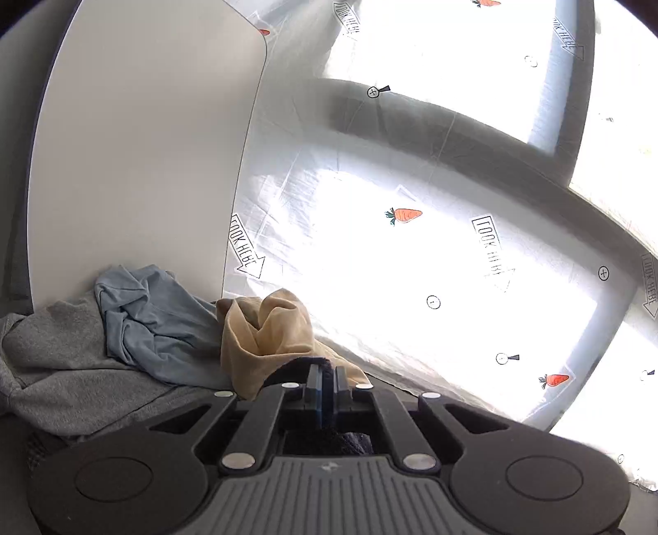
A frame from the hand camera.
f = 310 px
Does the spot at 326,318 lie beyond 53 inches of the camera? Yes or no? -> No
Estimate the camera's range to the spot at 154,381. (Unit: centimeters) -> Around 29.3 centimeters
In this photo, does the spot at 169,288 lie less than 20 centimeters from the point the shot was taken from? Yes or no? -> No
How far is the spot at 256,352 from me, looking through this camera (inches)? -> Around 13.1 inches
